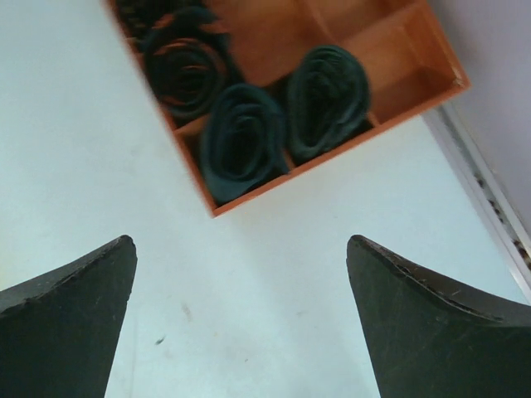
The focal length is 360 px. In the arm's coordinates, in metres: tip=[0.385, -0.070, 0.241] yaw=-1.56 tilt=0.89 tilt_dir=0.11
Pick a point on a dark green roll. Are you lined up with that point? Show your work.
Dark green roll: pixel (241, 157)
Where the gripper would land if lowered straight down: (268, 216)
Offset right in the picture ≈ -0.020 m
Offset up in the picture ≈ 0.055 m
Picture right, in the arm's axes = (cos(yaw), sin(yaw)) = (cos(-1.56), sin(-1.56)) = (0.011, -1.000)
Picture up, in the arm's axes = (-sin(yaw), cos(yaw)) = (1.000, 0.011)
Move = offset right × picture right + offset up × picture up = -0.020 × (0.011, -1.000) + 0.055 × (1.000, 0.011) = (0.055, 0.021) m
Goal = tip + move = (0.385, -0.070) + (0.055, 0.021) = (0.440, -0.049) m
Length of the move = √(0.055² + 0.021²) = 0.059 m
Lined up (within 0.02 m)? 0.059 ≥ 0.02, so no
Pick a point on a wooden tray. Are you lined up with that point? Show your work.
Wooden tray: pixel (388, 31)
Where the gripper would land if lowered straight down: (268, 216)
Offset right in the picture ≈ 0.121 m
Offset up in the picture ≈ 0.185 m
Picture right, in the arm's axes = (cos(yaw), sin(yaw)) = (cos(-1.56), sin(-1.56)) = (0.011, -1.000)
Picture up, in the arm's axes = (-sin(yaw), cos(yaw)) = (1.000, 0.011)
Move = offset right × picture right + offset up × picture up = 0.121 × (0.011, -1.000) + 0.185 × (1.000, 0.011) = (0.186, -0.119) m
Goal = tip + move = (0.385, -0.070) + (0.186, -0.119) = (0.571, -0.189) m
Length of the move = √(0.186² + (-0.119)²) = 0.221 m
Lined up (within 0.02 m)? 0.221 ≥ 0.02, so no
